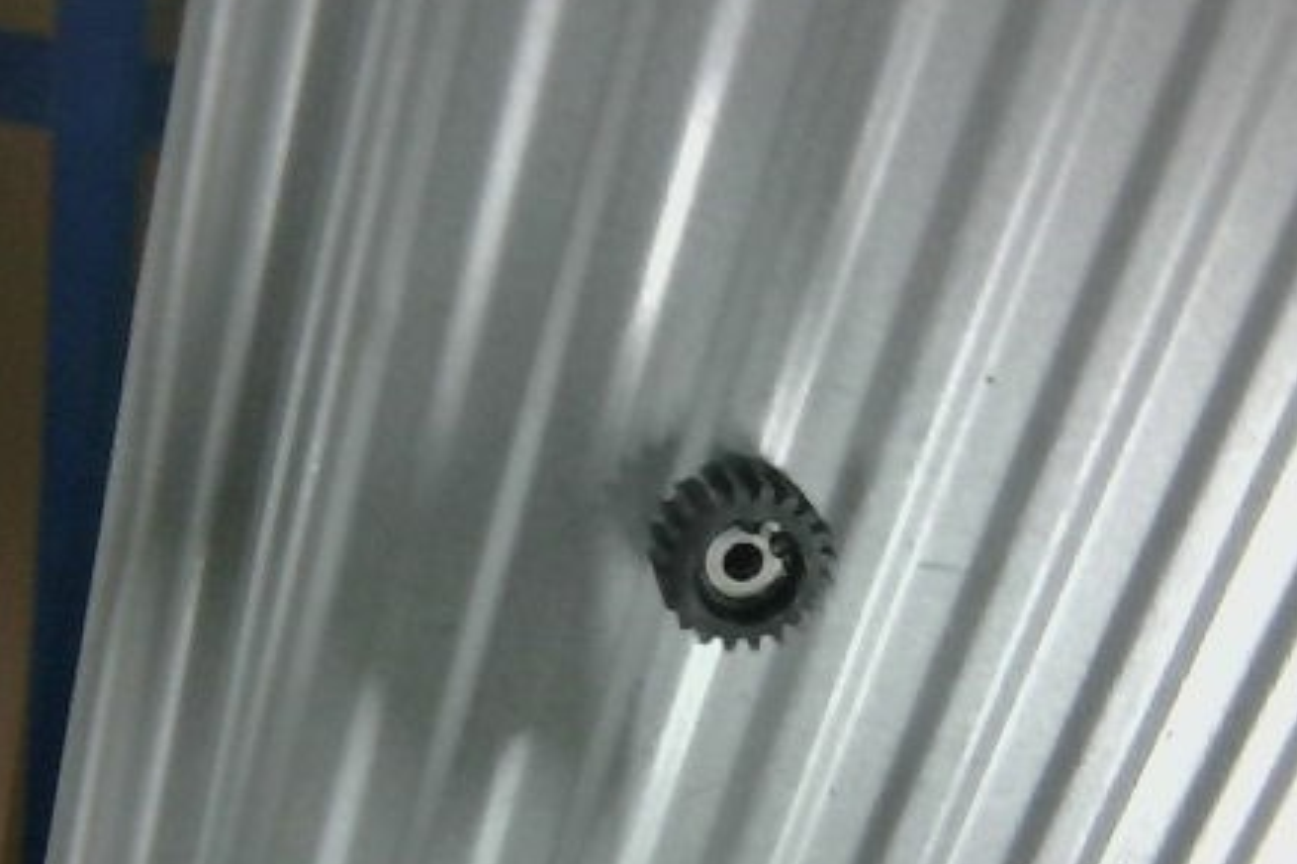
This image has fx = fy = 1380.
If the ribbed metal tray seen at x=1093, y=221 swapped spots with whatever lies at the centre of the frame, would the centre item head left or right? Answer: Right
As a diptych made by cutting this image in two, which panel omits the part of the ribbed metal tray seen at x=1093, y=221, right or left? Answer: Left
